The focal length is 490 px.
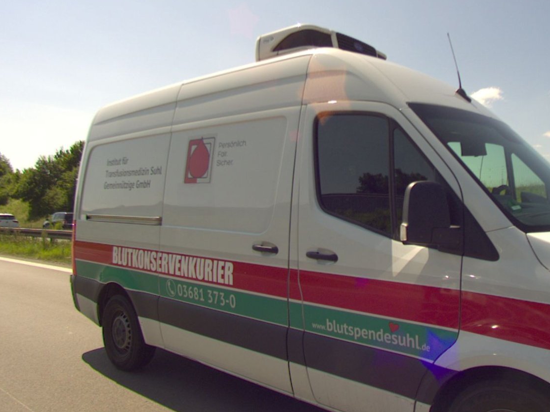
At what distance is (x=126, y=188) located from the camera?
4890 millimetres

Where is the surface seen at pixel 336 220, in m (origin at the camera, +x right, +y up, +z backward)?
(0.53, -0.13, -4.19)

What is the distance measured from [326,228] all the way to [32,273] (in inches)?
433

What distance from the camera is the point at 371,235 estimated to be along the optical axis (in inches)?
152

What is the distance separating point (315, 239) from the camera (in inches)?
141

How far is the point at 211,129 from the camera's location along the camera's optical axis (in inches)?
186

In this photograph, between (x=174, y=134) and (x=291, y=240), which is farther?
(x=174, y=134)

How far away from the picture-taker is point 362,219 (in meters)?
4.70

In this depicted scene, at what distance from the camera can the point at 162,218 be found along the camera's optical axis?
4556 mm

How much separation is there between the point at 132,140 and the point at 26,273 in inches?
373

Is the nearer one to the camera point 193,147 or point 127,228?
point 193,147

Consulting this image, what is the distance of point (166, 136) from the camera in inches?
175

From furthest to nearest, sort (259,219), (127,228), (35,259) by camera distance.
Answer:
1. (35,259)
2. (127,228)
3. (259,219)

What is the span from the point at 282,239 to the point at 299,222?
423 millimetres

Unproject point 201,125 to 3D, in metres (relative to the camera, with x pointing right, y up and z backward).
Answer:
(-0.68, 0.73, -4.69)

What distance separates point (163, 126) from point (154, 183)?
0.53 metres

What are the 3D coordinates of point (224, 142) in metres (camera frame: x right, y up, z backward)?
(-0.46, 0.57, -4.60)

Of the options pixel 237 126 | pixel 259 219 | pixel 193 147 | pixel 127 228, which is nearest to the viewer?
pixel 259 219

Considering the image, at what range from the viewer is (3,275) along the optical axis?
12588mm

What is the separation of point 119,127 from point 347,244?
8.73ft

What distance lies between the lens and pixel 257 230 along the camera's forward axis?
11.8ft

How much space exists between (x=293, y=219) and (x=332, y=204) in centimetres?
132
